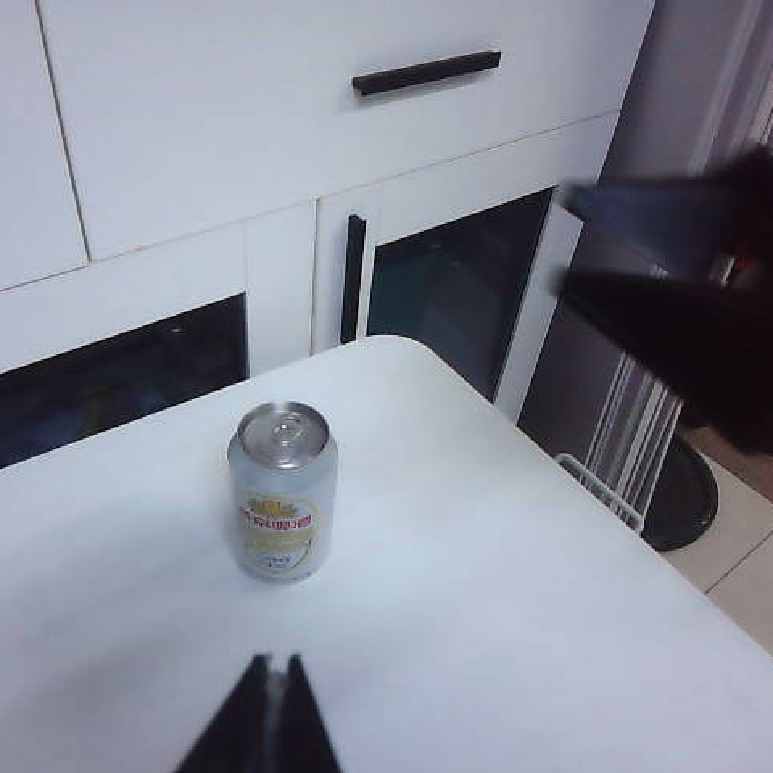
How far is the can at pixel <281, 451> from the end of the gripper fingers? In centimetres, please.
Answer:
Approximately 32.4 centimetres.
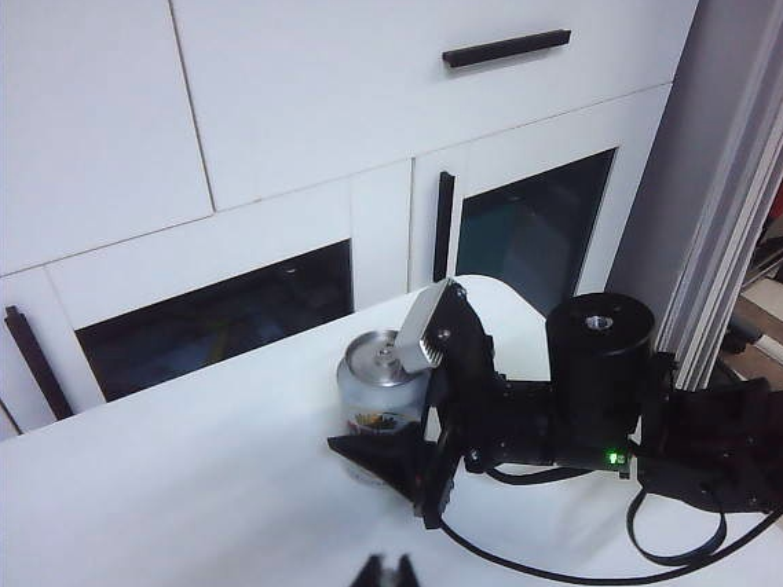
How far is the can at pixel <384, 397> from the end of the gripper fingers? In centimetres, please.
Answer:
Approximately 31.5 centimetres.
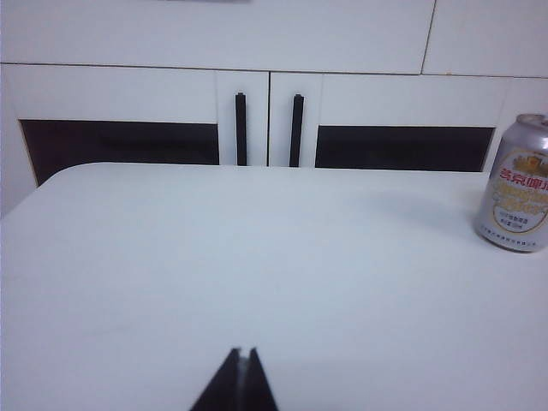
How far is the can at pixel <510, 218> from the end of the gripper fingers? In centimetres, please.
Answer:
Approximately 33.7 centimetres.
